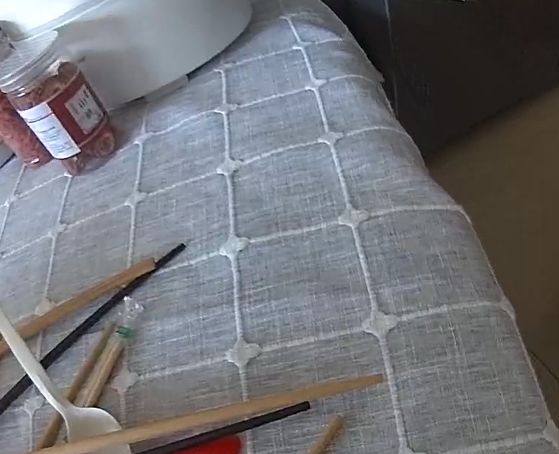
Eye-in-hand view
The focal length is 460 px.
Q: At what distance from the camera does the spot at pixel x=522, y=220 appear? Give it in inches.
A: 23.1 inches
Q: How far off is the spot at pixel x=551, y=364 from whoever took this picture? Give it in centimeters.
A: 46.0 centimeters
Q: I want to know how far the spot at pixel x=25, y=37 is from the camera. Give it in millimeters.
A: 322 millimeters
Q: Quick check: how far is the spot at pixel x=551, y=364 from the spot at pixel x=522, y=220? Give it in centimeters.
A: 21.3 centimeters
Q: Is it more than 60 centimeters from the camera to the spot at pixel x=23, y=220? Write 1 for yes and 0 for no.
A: 0
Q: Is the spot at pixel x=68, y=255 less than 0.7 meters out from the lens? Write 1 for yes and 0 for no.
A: 1
